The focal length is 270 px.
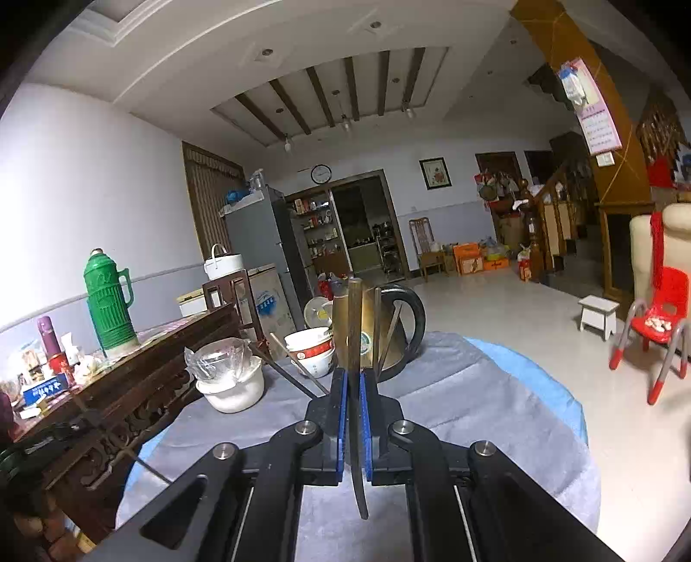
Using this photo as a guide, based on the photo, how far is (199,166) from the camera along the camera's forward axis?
2.476m

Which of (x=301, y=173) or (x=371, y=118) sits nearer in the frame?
(x=371, y=118)

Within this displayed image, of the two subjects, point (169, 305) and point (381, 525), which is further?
point (169, 305)

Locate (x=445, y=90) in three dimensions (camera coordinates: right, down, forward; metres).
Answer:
(1.359, -3.065, 2.685)

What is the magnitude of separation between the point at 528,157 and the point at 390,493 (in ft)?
19.608

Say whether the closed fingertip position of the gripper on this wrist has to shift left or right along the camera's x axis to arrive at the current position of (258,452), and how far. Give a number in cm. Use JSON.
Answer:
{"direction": "left", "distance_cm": 2.8}

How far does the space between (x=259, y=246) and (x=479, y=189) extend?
13.090 ft

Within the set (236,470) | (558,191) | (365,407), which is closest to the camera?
(236,470)

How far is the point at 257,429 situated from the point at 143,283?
174.8cm

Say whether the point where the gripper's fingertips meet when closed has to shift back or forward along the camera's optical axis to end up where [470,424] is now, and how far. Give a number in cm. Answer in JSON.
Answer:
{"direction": "forward", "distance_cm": 21.9}

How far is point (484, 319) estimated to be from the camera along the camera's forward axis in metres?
2.147

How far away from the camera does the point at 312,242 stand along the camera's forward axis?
15.806 ft

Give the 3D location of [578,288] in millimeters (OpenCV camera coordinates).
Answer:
(2203, -159, 1858)

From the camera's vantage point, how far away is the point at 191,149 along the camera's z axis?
2.290 metres

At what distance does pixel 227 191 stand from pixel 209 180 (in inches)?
18.23

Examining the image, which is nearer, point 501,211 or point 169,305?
point 169,305

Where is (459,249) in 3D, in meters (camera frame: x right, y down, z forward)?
(1.804, -0.907, 4.042)

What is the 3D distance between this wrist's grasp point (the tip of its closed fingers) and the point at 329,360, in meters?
0.518

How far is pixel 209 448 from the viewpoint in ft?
1.409

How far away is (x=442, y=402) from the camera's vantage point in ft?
1.394

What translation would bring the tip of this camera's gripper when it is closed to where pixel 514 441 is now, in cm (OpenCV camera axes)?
(22.6, 15.1, 15.0)

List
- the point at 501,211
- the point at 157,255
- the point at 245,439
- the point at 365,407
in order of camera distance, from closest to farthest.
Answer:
the point at 365,407
the point at 245,439
the point at 157,255
the point at 501,211

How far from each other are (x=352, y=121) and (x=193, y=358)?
4152mm

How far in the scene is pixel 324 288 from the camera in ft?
14.277

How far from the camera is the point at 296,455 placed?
66mm

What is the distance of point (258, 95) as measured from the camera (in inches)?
83.54

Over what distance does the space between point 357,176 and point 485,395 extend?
183.10 inches
